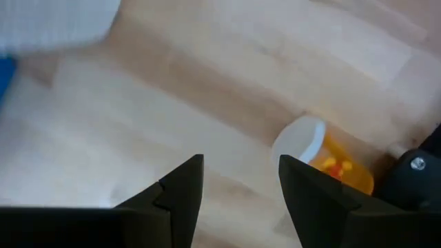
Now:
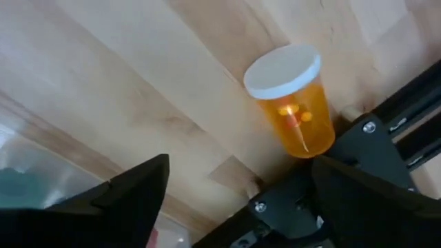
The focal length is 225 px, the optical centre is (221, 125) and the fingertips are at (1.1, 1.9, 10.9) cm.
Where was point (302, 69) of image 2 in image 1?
[311, 138]
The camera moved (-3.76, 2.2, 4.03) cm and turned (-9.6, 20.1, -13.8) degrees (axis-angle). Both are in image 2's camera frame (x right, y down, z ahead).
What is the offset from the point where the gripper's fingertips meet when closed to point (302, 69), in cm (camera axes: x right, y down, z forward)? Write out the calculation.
In image 1: (311, 138)
Lens distortion: small
Corrected for the turn = (311, 138) rotated by (9.6, -20.1, 13.8) degrees = (227, 111)
Disparity in x = 227 - 302 = -75 px
Pixels from centre = 227 - 221 = 6 px
Depth = (focal length * move right - pixels from centre * move ahead) / disparity = (225 * (-3.76) - 6 * 4.03) / (-75) = (-846 - 24.18) / (-75) = -870.18 / (-75) = 11.6 cm
Right of the camera = (x - centre x) * depth / focal length = (302 - 221) * 11.6 / 225 = 4.2 cm
Down from the camera = (y - centre y) * depth / focal length = (69 - 125) * 11.6 / 225 = -2.9 cm
From the fingertips = (right, down, depth) - fingertips = (4.2, -2.9, 11.6) - (1.1, 1.9, 10.9) = (3.1, -4.8, 0.7) cm
Would the fingertips close on that exact spot? no
